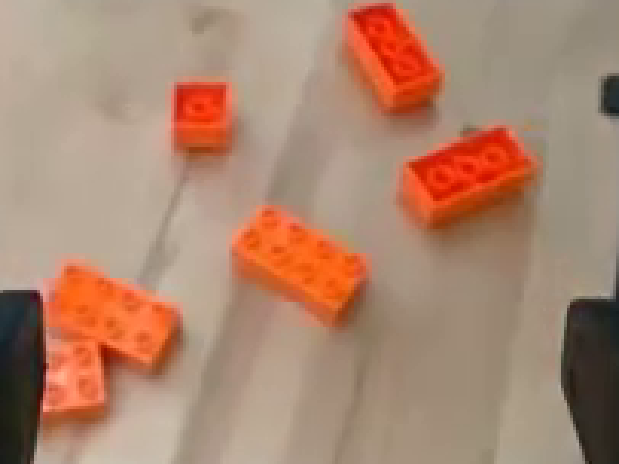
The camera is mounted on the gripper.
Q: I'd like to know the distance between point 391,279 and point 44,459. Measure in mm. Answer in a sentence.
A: distance from point 391,279 to point 44,459 is roughly 192 mm
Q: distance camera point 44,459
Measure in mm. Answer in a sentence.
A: The z-distance from the camera to point 44,459 is 448 mm.
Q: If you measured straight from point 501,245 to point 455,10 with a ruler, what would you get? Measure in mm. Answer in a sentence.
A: Taking depth into account, point 501,245 and point 455,10 are 167 mm apart.
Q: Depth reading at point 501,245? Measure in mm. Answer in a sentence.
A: From the lens, point 501,245 is about 530 mm away.
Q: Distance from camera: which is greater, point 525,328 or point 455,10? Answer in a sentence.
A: Between point 525,328 and point 455,10, the more distant from the lens is point 455,10.
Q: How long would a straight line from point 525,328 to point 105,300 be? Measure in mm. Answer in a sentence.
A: The actual distance between point 525,328 and point 105,300 is close to 208 mm.
